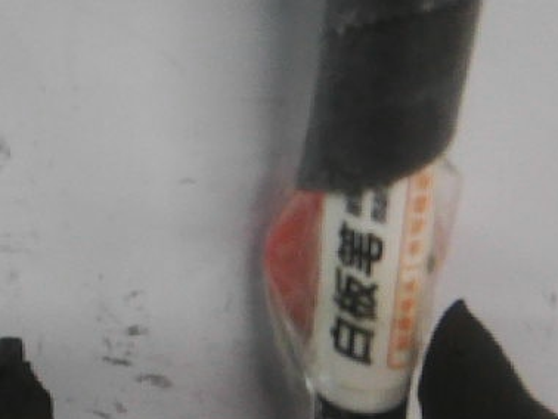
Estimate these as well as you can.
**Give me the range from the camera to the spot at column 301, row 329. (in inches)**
4.5 in

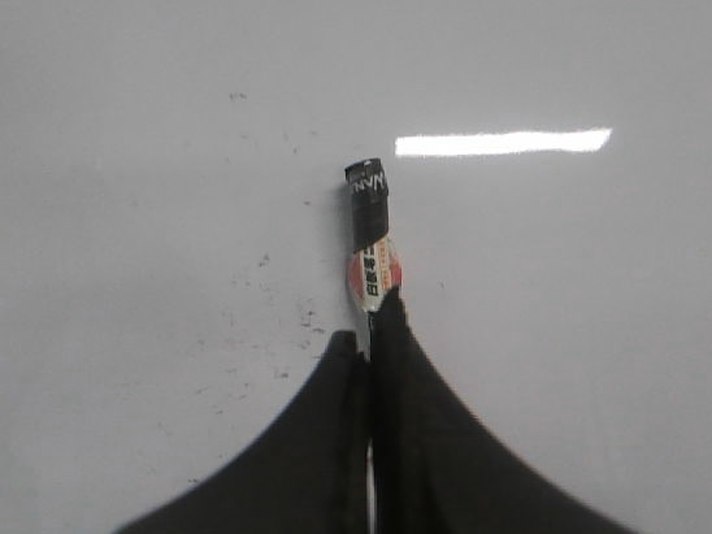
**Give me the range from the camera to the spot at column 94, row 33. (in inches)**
13.2 in

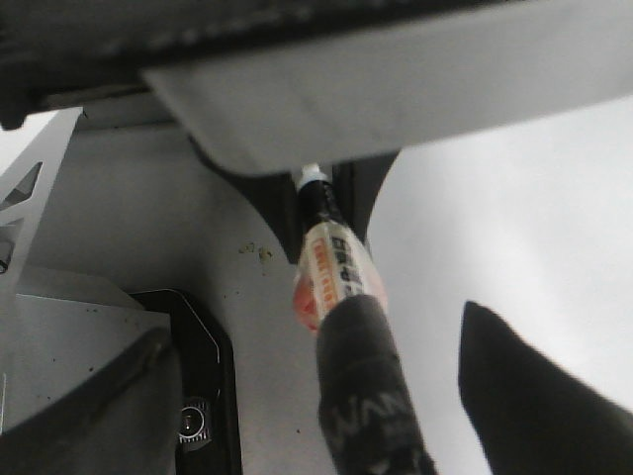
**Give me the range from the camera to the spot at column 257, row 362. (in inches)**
40.8 in

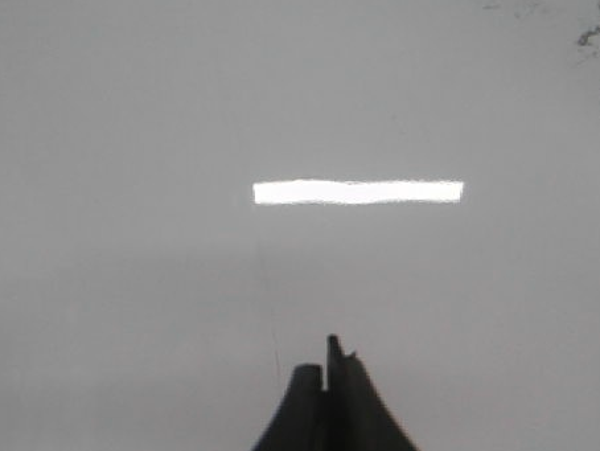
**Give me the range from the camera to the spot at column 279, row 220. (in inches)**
13.5 in

